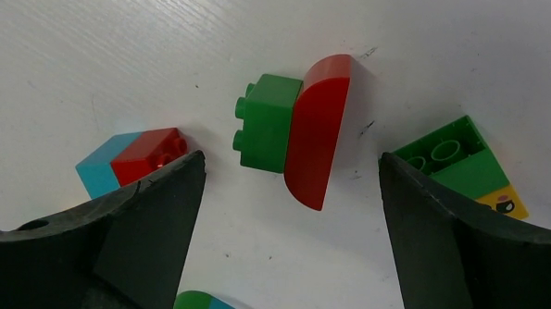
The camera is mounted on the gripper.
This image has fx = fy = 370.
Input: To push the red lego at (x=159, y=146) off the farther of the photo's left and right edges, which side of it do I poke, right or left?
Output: left
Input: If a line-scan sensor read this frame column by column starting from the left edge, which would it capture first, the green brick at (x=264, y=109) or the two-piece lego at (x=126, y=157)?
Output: the two-piece lego
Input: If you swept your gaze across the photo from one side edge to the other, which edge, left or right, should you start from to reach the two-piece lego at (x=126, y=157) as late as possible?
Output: right
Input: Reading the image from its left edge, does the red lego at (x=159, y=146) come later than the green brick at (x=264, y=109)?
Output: no
